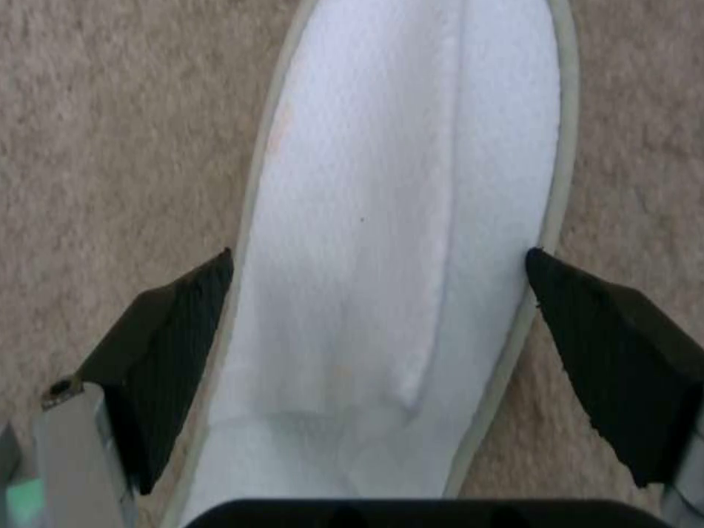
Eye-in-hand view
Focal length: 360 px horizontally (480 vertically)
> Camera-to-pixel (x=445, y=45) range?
0.123 meters
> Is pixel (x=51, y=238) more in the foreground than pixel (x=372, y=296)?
no
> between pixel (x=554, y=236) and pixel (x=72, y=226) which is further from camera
pixel (x=72, y=226)
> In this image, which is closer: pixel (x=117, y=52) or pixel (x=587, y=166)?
pixel (x=587, y=166)
